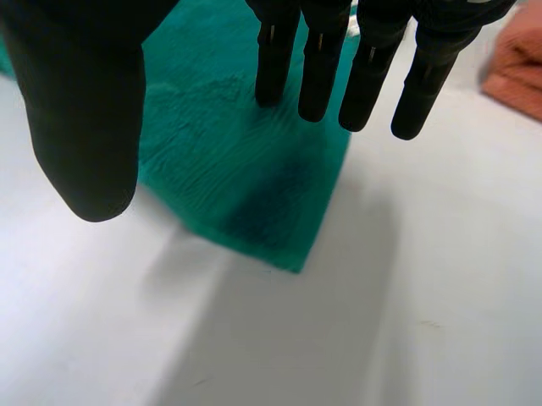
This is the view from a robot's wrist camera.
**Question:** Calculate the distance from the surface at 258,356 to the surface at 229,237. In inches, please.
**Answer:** Approximately 2.2 inches.

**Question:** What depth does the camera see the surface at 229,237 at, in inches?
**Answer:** Approximately 6.6 inches.

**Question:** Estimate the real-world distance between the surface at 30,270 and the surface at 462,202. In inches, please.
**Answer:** Approximately 9.7 inches.

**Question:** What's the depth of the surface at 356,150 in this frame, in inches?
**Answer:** Approximately 9.3 inches.

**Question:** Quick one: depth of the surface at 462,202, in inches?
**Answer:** Approximately 8.5 inches.

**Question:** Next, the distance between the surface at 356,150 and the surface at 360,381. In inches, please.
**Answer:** Approximately 5.9 inches.

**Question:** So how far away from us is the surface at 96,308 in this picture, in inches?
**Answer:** Approximately 5.7 inches.

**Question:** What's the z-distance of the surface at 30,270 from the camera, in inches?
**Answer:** Approximately 5.9 inches.

